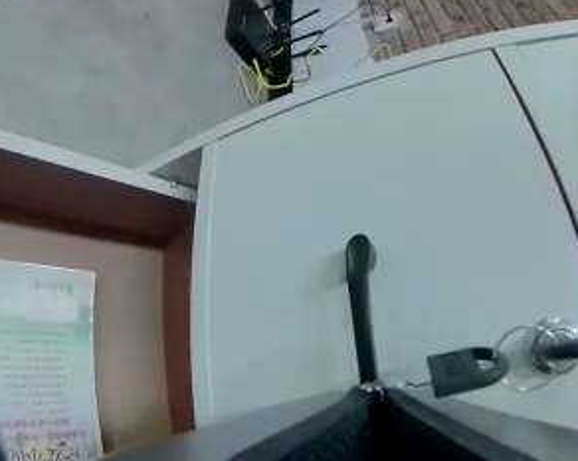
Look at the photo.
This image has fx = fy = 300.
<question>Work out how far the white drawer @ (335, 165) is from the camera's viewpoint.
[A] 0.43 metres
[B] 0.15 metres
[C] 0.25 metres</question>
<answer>B</answer>
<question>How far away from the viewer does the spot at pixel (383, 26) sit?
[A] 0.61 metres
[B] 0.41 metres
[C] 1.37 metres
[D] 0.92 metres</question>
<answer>D</answer>
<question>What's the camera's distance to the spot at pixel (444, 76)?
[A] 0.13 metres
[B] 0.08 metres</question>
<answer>A</answer>
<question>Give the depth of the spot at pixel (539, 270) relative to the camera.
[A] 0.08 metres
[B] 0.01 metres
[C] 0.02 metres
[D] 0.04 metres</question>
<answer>A</answer>
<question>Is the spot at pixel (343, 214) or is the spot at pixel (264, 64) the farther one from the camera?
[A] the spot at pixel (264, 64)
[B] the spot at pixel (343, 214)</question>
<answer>A</answer>
